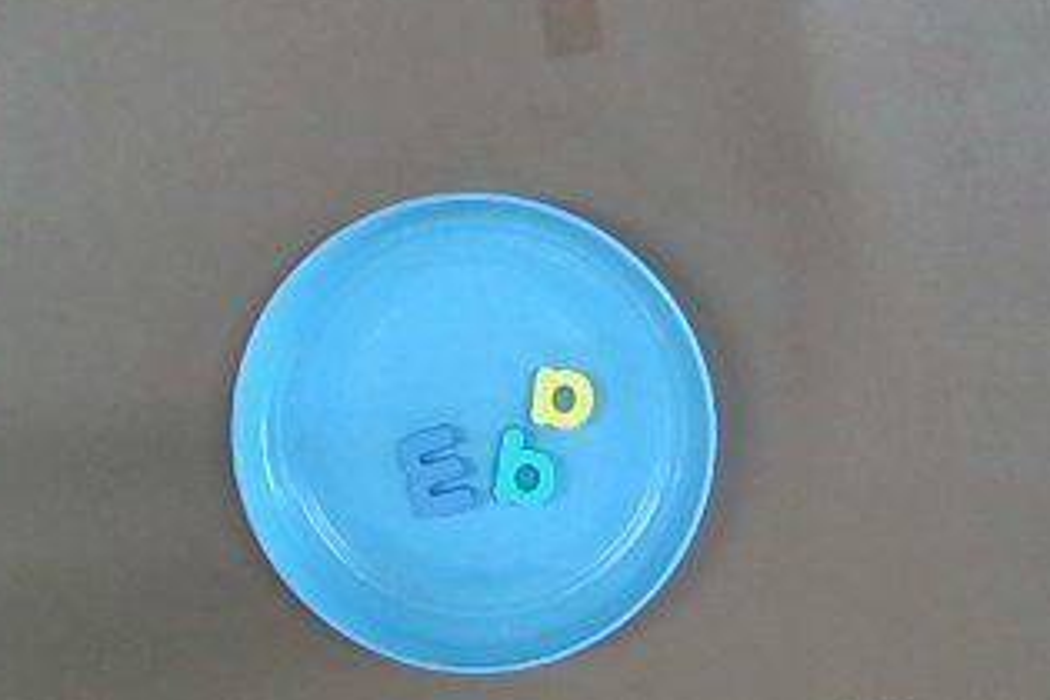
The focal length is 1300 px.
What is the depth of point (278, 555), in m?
0.528
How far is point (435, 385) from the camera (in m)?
0.545
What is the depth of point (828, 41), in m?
0.536
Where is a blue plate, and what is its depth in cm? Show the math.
Location: (478, 411)
Edges: (235, 433), (715, 433)
Size in the image = 715 - 235 = 480 px
True size: about 19.6 cm
Distance from the camera = focal length * true size / size in the image = 1300 * 19.6 / 480 = 53.1 cm
